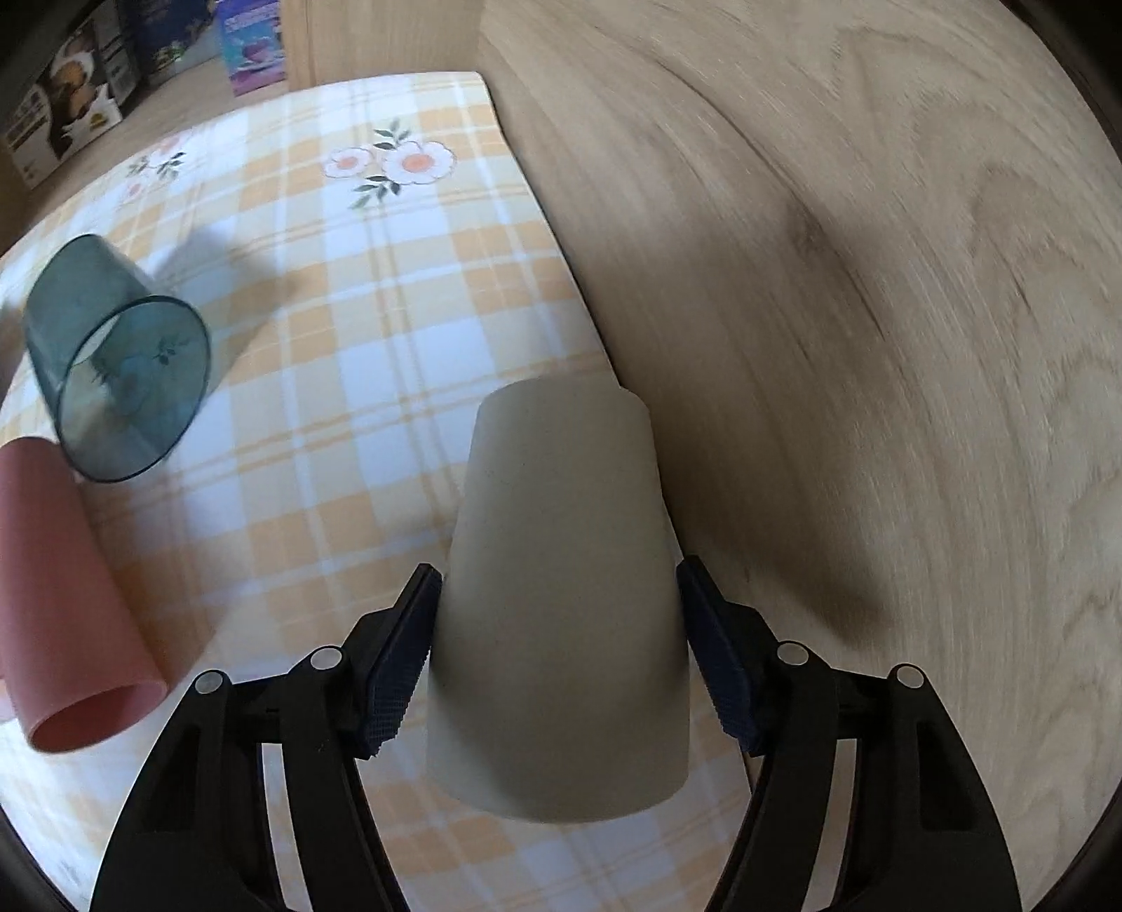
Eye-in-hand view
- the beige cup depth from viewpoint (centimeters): 8
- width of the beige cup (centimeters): 5
